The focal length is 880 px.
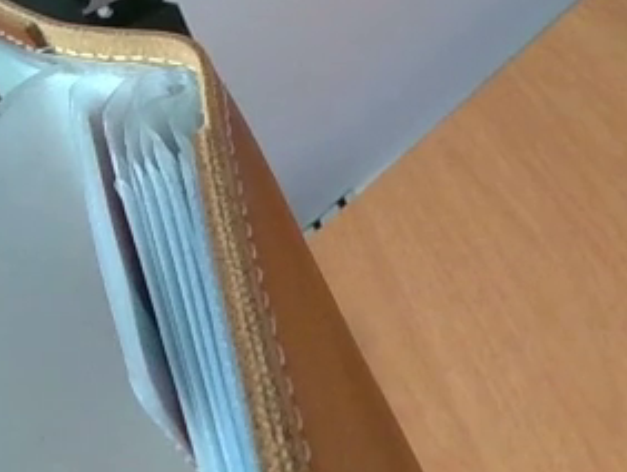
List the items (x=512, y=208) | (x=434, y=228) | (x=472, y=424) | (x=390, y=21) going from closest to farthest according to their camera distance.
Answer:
(x=472, y=424), (x=512, y=208), (x=434, y=228), (x=390, y=21)

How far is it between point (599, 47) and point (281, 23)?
24.7 centimetres

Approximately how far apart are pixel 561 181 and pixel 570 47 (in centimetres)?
12.3

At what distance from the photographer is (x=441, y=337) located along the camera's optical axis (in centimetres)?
57.9

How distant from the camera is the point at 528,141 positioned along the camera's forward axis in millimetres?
620

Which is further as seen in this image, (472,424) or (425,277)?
(425,277)

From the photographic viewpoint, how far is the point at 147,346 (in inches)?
3.71

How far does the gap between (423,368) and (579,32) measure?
0.276 m

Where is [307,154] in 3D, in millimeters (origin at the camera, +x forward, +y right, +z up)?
(783, -4, 71)

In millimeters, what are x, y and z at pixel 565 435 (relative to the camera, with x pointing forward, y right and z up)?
(477, 141, -111)

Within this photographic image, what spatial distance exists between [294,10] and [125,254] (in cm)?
62.6

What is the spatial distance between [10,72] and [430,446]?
449 mm

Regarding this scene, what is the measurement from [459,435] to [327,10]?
357 mm

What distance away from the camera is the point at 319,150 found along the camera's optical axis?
0.784m

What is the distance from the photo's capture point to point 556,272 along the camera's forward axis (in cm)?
54.1

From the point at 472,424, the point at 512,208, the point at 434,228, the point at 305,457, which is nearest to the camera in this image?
the point at 305,457

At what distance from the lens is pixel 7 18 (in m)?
0.124

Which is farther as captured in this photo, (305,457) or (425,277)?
(425,277)

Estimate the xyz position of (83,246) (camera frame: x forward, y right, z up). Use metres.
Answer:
(0.124, -0.032, -0.002)

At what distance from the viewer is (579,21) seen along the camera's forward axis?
0.650 m

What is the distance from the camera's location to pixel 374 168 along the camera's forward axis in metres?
0.806

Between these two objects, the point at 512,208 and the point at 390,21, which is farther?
the point at 390,21

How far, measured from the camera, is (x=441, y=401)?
551mm
